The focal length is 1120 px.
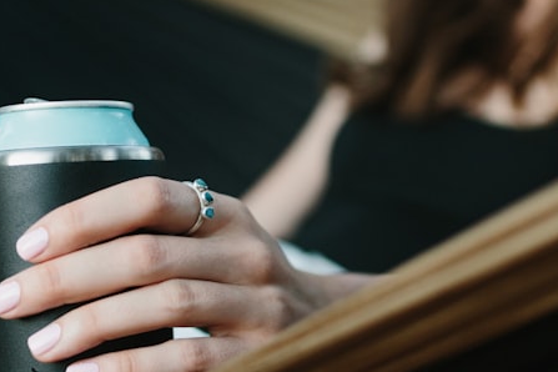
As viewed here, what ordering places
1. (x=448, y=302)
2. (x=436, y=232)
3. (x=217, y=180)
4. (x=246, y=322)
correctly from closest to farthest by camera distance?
(x=448, y=302), (x=246, y=322), (x=436, y=232), (x=217, y=180)

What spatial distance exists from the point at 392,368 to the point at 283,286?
12 cm

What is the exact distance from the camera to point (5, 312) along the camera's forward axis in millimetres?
681

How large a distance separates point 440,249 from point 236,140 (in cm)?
169

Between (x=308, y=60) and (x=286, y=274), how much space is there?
5.60ft

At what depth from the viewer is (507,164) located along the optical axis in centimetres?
164

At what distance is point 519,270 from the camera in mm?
609

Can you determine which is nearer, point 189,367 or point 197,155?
point 189,367

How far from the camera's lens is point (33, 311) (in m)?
0.68

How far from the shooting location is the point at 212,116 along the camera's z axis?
231 cm

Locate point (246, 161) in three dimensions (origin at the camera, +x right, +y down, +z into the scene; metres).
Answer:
(-0.07, -0.05, 2.26)

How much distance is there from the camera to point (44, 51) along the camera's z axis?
2206mm

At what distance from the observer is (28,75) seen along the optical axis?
2177 millimetres

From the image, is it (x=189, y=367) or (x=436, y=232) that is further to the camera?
(x=436, y=232)

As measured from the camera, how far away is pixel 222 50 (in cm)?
238

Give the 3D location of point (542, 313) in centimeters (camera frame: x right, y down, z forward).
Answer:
(15, 7, 66)

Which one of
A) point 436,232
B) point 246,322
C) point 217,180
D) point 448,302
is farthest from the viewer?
point 217,180

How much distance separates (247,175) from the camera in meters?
2.23

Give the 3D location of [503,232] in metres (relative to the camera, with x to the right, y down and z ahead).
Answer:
(0.12, 0.02, 0.60)

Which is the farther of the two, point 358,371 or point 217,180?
point 217,180

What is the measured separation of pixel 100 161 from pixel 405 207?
3.53 feet

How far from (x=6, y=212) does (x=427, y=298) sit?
0.26m

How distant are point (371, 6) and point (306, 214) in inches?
27.8
